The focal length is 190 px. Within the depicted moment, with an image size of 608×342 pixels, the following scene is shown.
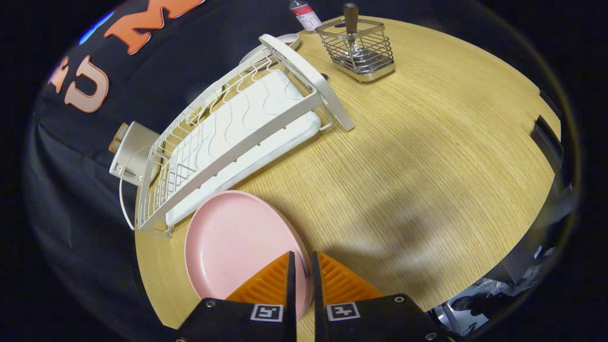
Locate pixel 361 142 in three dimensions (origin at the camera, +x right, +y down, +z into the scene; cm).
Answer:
(6.5, -3.8, 20.7)

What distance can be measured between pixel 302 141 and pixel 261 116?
0.120 metres

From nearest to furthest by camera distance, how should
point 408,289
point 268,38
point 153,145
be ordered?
point 408,289 < point 268,38 < point 153,145

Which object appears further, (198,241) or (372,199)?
(198,241)

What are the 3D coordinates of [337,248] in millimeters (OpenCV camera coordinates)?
(32, 84, 164)

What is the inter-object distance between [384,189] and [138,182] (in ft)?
1.977

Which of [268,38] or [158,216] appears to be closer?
[268,38]

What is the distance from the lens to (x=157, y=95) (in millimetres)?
504

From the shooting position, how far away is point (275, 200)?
21.5 centimetres

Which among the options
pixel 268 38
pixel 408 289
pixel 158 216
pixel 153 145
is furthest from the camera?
pixel 153 145

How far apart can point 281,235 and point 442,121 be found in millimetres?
232

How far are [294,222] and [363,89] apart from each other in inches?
8.92

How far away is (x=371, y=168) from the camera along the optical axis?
0.618ft

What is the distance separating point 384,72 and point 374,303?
0.293m

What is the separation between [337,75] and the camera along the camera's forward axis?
0.937 feet

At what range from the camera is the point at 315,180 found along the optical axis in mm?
208

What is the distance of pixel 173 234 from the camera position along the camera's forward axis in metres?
0.280

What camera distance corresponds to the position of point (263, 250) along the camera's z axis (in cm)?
18.1

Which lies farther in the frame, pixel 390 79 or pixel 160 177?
pixel 160 177

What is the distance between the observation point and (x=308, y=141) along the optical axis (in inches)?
9.32

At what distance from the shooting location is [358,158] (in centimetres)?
20.0

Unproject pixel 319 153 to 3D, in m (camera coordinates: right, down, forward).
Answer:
(0.018, -0.024, 0.223)

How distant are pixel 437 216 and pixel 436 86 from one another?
0.207 metres
